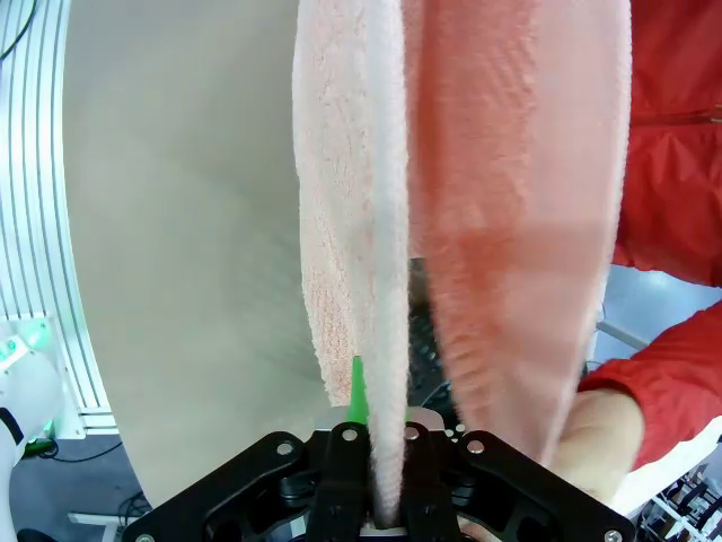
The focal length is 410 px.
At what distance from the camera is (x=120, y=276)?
1.452ft

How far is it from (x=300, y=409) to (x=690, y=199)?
0.55 meters

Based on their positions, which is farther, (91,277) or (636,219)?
(91,277)

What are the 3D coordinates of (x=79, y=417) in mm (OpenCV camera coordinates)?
(-519, 255, 595)

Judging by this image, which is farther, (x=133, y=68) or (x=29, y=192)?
(x=29, y=192)

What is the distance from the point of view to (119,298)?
449 mm

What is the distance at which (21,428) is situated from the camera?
42.1 centimetres

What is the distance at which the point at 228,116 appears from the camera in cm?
43.3

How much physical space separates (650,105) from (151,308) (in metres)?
0.62

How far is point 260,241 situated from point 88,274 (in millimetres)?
227

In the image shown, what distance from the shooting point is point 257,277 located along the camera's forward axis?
49.0 cm

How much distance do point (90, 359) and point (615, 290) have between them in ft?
7.28

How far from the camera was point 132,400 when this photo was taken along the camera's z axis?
1.586 feet

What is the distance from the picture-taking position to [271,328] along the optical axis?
510 mm

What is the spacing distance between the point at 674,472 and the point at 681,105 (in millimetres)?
1298

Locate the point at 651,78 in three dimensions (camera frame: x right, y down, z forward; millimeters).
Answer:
(307, -211, 319)

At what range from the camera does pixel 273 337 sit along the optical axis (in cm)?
51.4

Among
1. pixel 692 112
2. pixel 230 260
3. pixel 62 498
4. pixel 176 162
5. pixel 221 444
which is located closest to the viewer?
pixel 692 112

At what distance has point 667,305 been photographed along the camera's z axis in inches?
79.13

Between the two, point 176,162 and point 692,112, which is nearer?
point 692,112

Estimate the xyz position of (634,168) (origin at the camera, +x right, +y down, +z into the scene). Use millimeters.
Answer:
(295, -118, 364)

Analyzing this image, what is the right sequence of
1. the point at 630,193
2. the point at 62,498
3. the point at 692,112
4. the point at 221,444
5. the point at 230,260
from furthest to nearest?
the point at 62,498, the point at 221,444, the point at 230,260, the point at 630,193, the point at 692,112

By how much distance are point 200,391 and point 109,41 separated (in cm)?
46.6
